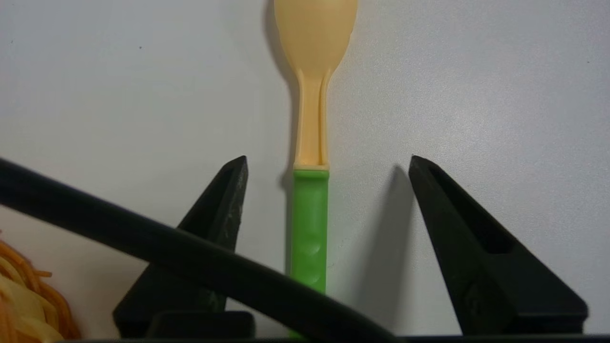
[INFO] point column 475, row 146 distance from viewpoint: 13.6 cm
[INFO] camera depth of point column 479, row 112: 13.8 cm
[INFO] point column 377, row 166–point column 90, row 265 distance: 13.7 cm
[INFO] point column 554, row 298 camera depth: 6.5 cm
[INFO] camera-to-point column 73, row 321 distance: 13.5 cm
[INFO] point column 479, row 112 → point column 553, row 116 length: 3.3 cm
